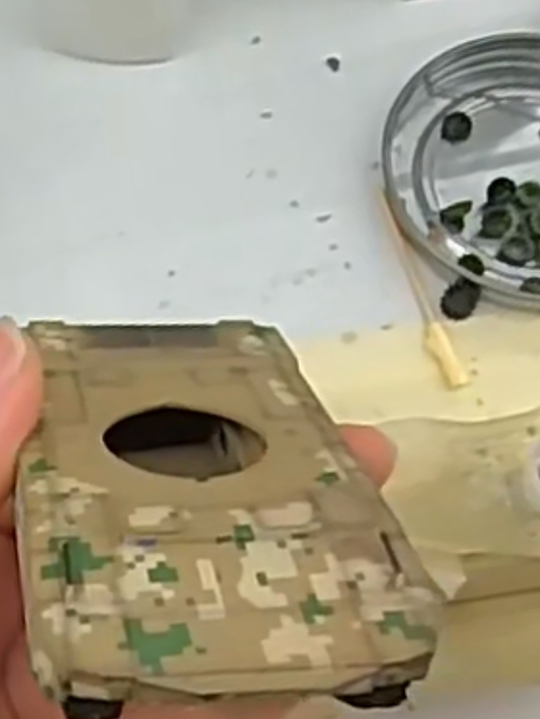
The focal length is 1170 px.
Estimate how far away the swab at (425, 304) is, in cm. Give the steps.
Endpoints: (381, 201), (465, 387)
Real size ~ 5.2 cm
Size in the image = sqrt((465 - 381)**2 + (387 - 201)**2) = 204 px
Depth = focal length * real size / size in the image = 1170 * 5.2 / 204 = 29.8 cm
